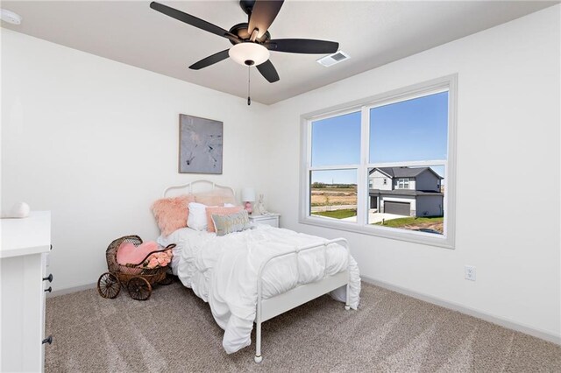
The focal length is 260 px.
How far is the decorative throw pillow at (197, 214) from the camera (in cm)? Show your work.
Edges: (197, 202), (197, 230)
True size ≈ 34.2 cm
Apparent size = 230 − 202 = 28 px
Distance = focal length × true size ÷ apparent size = 260 × 34.2 ÷ 28 = 317.6 cm
